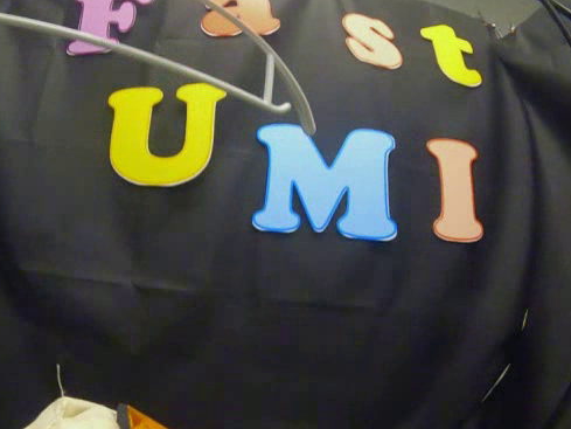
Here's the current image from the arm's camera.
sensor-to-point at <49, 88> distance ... 87.0 centimetres
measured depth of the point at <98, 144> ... 85.9 centimetres
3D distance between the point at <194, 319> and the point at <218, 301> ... 7.4 centimetres
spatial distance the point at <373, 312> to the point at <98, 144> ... 82.9 centimetres
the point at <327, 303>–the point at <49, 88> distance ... 99.4 centimetres
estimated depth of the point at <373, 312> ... 86.3 centimetres
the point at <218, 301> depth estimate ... 81.5 centimetres
